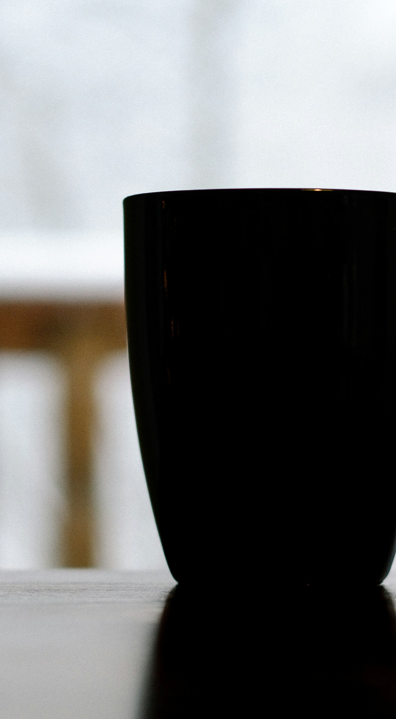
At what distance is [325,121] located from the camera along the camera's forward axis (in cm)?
217

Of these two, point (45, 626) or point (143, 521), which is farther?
point (143, 521)

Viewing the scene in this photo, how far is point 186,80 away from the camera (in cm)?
221

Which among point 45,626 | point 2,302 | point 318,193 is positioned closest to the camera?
point 45,626

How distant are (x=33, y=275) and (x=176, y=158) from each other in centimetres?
29

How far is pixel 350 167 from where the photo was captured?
7.12 ft

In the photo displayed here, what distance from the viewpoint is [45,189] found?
7.17ft

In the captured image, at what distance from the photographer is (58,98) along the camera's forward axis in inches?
86.6

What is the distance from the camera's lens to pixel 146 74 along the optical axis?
7.23 feet

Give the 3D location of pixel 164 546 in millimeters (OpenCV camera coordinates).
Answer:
(-11, 60, 431)

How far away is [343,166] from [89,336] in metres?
0.55

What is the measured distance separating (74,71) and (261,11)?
312 mm

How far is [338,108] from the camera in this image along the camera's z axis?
2163 mm

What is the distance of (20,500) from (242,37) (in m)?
0.81

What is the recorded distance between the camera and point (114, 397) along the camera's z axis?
202 centimetres

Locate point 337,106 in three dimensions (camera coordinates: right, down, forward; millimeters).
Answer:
(220, -397, 2162)

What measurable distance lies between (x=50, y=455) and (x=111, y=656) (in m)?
1.76

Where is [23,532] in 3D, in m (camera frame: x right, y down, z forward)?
(-0.27, 0.26, 2.07)

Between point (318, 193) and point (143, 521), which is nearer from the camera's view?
point (318, 193)

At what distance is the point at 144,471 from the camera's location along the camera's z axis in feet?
1.41

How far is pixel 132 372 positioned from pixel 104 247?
1768mm

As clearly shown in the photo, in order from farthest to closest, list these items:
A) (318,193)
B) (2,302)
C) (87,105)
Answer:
1. (87,105)
2. (2,302)
3. (318,193)
